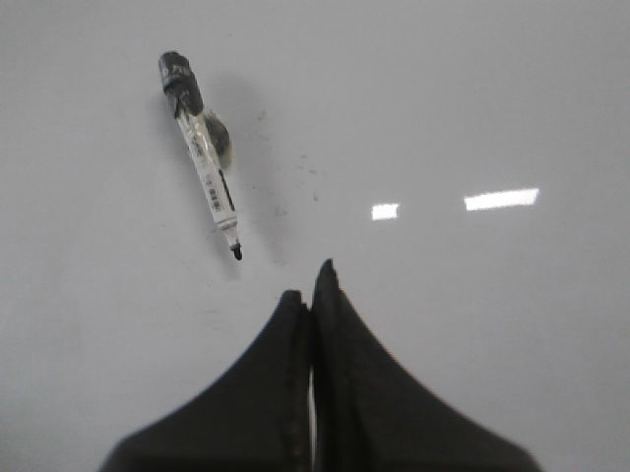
Query: Locate the marker with one point.
Result: (x=200, y=147)
Query: Give me the range from the camera to the surface at (x=61, y=144). [mm]
Result: 340 mm
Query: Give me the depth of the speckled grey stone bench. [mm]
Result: not found
Query: Where along the depth axis is the surface at (x=351, y=451), counting from the camera? [mm]
Result: 64 mm
